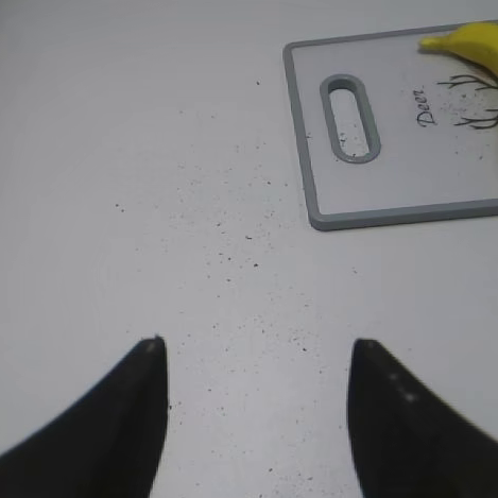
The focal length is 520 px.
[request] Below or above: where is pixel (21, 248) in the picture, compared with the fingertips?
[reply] above
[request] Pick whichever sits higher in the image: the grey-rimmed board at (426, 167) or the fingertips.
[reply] the grey-rimmed board at (426, 167)
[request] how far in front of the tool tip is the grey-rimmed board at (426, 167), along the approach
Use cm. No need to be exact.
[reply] 31 cm
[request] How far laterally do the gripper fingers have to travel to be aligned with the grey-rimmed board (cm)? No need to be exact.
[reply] 14 cm right
